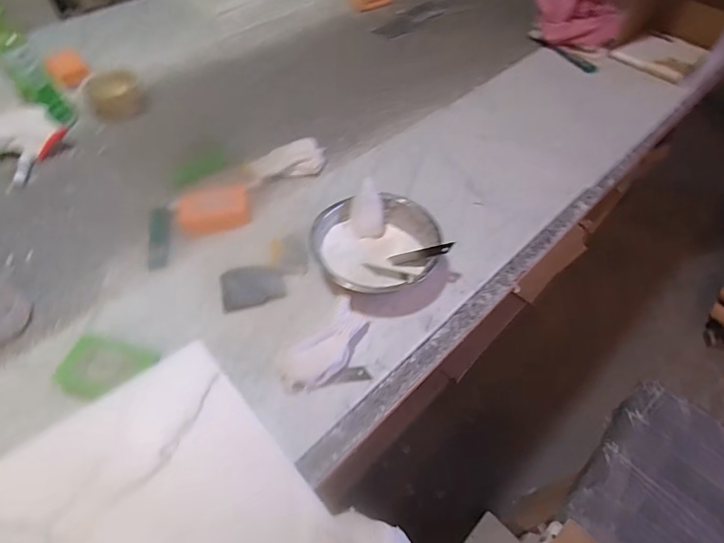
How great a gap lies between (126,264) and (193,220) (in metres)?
0.107

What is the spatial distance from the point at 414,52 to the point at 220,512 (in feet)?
3.190

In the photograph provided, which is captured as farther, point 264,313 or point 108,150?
point 108,150

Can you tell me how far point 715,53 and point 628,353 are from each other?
111.2 centimetres

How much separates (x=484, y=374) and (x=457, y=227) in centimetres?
68.5

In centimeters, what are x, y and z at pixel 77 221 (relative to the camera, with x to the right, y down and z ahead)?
(-42.2, -7.4, 64.8)

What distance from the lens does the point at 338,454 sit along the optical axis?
1.500ft

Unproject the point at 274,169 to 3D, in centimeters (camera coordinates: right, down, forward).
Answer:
(-13.9, -16.2, 69.6)

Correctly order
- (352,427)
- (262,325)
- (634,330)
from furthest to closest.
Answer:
(634,330), (262,325), (352,427)

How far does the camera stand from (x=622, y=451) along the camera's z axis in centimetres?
58.0

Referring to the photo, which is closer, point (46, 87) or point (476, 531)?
point (46, 87)

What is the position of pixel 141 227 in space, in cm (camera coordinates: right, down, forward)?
(-32.1, -6.4, 63.5)

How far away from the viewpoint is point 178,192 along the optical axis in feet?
2.208

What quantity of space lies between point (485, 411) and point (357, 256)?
0.819 m

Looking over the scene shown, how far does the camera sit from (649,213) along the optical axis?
5.852ft

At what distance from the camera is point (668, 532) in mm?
526

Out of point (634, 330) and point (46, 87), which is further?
point (634, 330)

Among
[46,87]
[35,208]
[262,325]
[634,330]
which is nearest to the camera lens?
[262,325]

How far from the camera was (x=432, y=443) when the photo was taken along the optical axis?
3.856 ft

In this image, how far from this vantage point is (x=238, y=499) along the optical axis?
1.354ft

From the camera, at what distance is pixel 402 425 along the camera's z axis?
3.863ft

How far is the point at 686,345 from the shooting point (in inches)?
57.21

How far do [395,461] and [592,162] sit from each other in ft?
2.808
